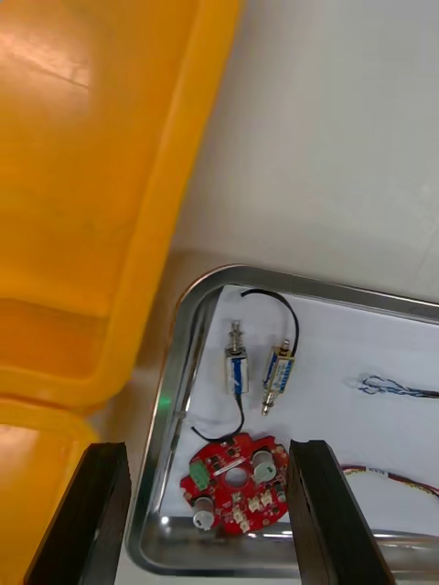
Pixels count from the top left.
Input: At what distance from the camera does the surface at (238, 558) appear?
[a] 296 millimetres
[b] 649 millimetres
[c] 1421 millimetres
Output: [a]
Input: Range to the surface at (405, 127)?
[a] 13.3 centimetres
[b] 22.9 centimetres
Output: [b]
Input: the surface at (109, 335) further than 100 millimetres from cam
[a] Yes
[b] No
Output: [a]
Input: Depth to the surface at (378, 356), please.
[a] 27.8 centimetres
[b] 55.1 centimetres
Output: [a]
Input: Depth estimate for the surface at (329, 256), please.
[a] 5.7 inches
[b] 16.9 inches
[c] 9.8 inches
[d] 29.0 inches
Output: [c]
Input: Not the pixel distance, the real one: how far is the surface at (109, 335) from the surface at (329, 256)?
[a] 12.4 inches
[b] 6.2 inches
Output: [b]
